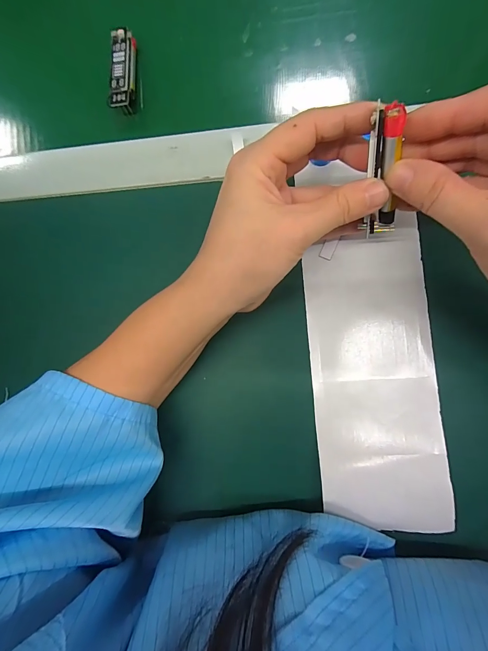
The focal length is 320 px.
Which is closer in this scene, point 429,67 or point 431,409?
point 431,409

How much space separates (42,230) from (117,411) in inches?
12.33

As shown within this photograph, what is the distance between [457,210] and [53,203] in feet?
1.410

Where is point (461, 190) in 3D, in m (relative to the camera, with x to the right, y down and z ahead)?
(0.094, -0.059, 0.139)

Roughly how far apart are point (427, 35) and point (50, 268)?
849mm

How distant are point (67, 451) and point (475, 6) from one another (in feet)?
3.053

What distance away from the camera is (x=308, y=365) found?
22.3cm

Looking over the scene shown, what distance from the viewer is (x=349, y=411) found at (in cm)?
21.8

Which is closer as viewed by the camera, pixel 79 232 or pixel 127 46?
pixel 127 46

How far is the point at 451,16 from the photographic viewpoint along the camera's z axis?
2.021 ft

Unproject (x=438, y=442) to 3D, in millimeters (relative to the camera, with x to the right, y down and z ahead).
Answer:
(126, 76, 207)

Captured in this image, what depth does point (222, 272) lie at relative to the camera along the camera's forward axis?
166mm

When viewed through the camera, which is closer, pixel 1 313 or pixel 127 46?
pixel 127 46

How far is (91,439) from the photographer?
6.93 inches

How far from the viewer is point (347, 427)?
0.710 feet

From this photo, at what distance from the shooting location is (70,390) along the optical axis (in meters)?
0.178

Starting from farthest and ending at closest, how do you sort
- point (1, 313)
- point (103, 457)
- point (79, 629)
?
point (1, 313) > point (103, 457) > point (79, 629)

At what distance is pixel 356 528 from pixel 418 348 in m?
0.121

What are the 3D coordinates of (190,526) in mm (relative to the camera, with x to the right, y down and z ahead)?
(-33, 126, 200)

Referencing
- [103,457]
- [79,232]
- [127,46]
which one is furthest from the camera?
[79,232]

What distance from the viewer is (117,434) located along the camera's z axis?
18.1cm

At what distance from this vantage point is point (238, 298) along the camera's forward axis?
0.172 meters

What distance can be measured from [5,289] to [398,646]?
42.2 centimetres
